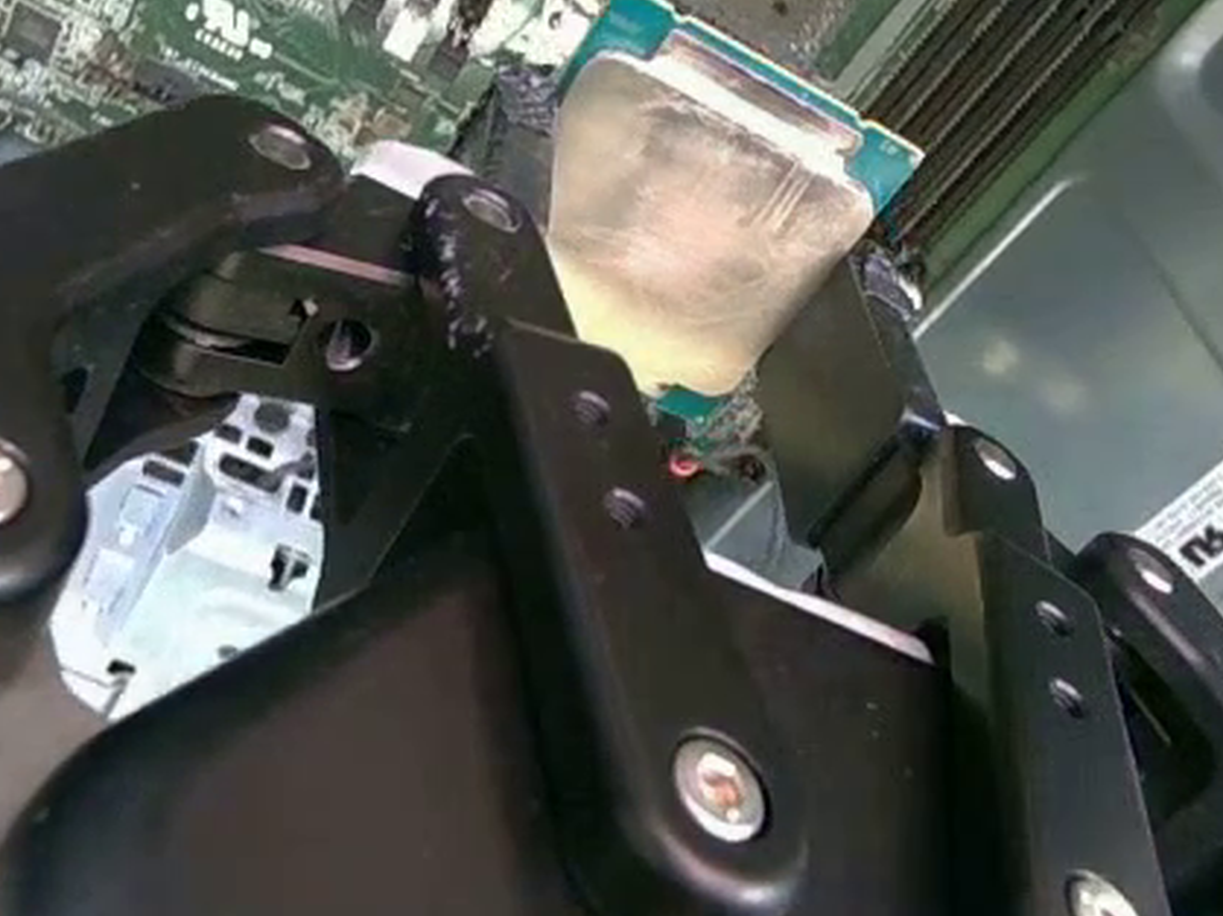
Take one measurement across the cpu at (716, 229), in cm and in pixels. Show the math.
Real size ~ 4.1 cm
Endpoints: (552, 128), (812, 289)
Size in pixels = sqrt((812 - 552)**2 + (289 - 128)**2) = 306 px
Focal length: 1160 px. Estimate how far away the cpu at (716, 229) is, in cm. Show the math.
Depth = focal length * real size / size in pixels = 1160 * 4.1 / 306 = 15.5 cm
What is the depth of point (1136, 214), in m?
0.25
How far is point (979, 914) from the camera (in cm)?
6.8
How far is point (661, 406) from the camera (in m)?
0.17
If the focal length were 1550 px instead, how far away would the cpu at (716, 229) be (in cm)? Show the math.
Depth = focal length * real size / size in pixels = 1550 * 4.1 / 306 = 20.8 cm
